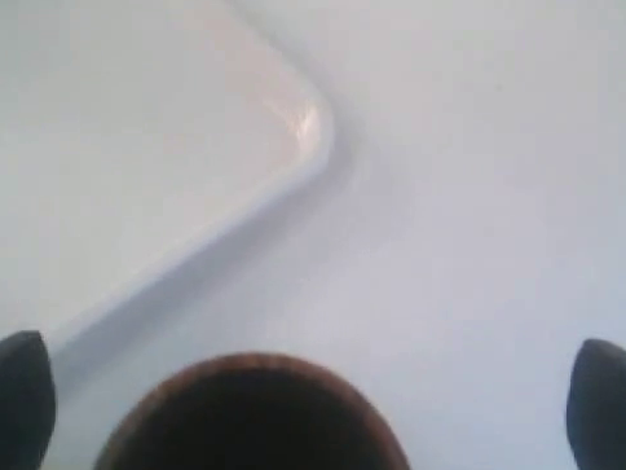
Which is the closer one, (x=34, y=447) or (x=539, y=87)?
(x=34, y=447)

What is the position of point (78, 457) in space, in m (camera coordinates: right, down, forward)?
(-0.040, 0.038, 0.109)

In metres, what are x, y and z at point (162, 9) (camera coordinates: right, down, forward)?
(-0.064, -0.095, 0.269)

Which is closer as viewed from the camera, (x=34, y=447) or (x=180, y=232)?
(x=34, y=447)

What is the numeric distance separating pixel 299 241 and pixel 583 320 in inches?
3.97

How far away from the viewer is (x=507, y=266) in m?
0.227

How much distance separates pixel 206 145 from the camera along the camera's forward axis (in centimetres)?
24.0

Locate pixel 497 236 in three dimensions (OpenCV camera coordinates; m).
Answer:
(0.067, 0.000, 0.232)

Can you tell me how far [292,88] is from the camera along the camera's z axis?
25.4cm

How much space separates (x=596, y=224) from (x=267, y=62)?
14.2 centimetres

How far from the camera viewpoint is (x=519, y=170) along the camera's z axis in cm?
24.6

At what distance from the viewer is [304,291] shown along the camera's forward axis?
217 mm

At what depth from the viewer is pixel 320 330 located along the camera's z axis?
0.692 feet

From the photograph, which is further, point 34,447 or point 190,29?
point 190,29

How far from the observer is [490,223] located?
0.770 ft

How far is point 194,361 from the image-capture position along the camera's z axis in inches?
8.00

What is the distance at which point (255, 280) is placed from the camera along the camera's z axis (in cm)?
21.7

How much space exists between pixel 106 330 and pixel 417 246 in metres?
0.109

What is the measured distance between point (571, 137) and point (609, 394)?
0.180m

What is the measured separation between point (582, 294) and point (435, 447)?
77 millimetres

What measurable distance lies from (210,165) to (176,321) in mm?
61
